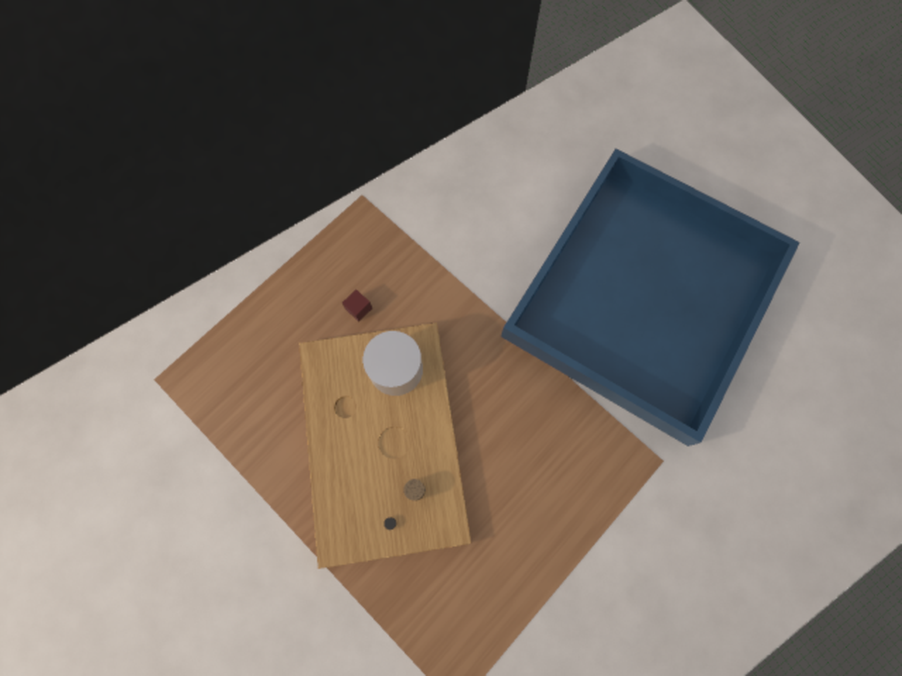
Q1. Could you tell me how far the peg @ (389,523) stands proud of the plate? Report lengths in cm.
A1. 0.6

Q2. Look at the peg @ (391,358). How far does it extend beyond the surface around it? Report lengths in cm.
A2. 4.1

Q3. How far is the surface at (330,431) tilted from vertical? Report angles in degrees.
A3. 90

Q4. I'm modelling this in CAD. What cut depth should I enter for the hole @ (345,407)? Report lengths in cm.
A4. 0.6

